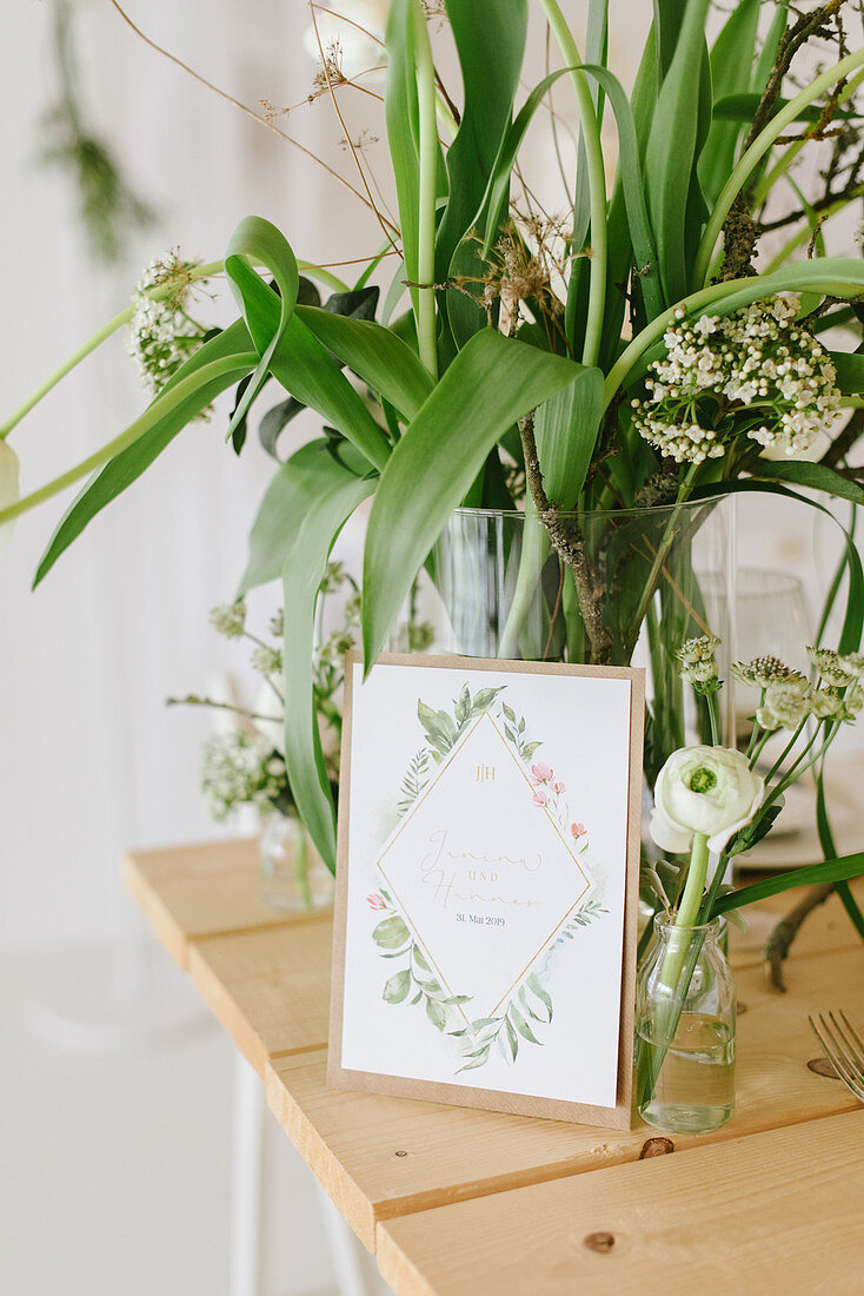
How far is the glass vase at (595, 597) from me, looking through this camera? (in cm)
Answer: Approximately 74.1 centimeters
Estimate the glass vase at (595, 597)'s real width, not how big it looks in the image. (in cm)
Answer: Approximately 12.7 centimeters
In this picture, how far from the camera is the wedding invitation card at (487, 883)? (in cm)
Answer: Approximately 75.5 centimeters
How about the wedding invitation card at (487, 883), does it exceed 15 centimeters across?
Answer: No
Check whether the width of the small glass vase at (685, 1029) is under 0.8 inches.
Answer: No
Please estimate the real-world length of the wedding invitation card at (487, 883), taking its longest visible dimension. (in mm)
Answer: Approximately 185 millimeters
